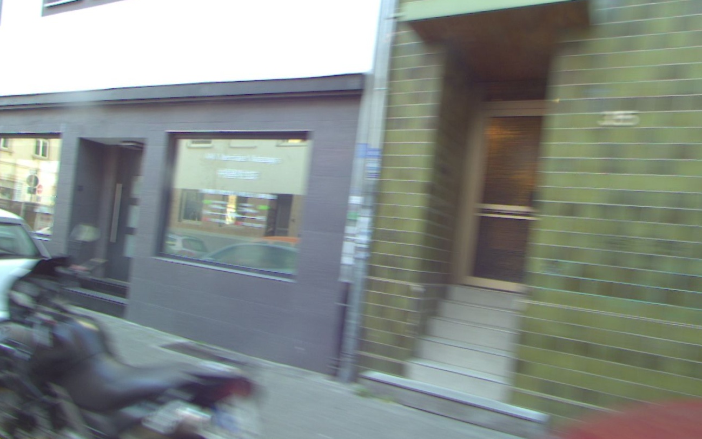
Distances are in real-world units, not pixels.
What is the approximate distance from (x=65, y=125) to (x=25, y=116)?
3.76 ft

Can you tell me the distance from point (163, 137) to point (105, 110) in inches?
50.0

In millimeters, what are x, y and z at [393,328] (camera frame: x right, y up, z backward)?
(430, -1057, -5352)

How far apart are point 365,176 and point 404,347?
5.66ft

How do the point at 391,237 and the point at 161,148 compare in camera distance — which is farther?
the point at 161,148

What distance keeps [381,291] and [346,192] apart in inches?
43.0

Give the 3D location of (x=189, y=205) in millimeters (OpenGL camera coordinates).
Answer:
(-2214, 180, -7235)

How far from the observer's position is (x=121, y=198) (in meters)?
8.37

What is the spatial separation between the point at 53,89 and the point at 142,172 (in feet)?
6.82

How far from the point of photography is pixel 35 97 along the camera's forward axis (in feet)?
27.6

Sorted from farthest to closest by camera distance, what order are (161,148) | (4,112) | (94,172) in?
1. (4,112)
2. (94,172)
3. (161,148)

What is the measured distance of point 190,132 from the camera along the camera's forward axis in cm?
695

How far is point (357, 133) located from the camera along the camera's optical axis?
5.81m

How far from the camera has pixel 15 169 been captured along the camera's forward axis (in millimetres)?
9296

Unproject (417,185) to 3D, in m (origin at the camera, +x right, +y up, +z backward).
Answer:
(0.66, 0.32, -5.43)

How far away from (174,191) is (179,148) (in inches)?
23.1

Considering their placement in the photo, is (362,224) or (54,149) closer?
(362,224)

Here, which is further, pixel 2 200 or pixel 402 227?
pixel 2 200

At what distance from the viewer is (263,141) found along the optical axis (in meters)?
6.61

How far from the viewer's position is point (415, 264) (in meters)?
5.37

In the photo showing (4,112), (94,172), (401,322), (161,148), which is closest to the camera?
(401,322)

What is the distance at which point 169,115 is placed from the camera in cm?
716

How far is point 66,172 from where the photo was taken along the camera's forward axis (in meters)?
8.08
